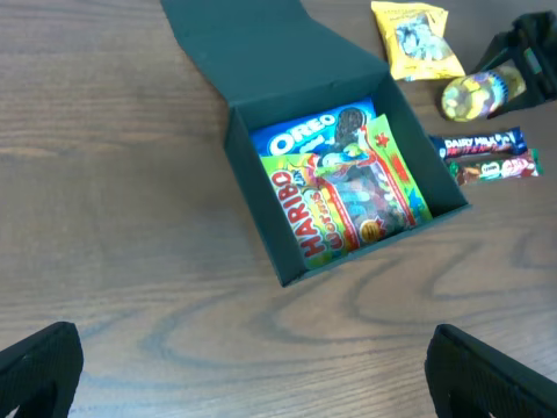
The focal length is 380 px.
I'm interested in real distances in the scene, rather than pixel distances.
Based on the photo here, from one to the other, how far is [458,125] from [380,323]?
0.30 meters

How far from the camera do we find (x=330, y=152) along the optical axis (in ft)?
1.46

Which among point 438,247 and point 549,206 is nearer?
point 438,247

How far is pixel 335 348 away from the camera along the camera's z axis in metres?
0.39

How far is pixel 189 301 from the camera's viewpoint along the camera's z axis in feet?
1.23

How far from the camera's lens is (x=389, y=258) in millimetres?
445

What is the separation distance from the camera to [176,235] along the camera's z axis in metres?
0.40

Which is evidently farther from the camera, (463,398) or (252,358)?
(252,358)

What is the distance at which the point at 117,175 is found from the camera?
15.86 inches

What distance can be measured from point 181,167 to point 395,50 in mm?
339

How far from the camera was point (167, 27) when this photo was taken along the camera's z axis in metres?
0.49

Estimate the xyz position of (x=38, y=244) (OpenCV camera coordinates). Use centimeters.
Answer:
(-24.1, 3.6, 35.9)

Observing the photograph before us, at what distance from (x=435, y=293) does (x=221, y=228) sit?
25.6 centimetres

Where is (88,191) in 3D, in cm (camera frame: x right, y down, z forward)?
(-20.4, -1.9, 39.0)

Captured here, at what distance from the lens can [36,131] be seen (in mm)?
398

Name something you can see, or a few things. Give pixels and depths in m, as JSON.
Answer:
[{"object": "container", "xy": [260, 47], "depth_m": 0.502}]

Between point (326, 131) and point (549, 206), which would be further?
point (549, 206)

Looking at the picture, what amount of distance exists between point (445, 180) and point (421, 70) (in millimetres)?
190
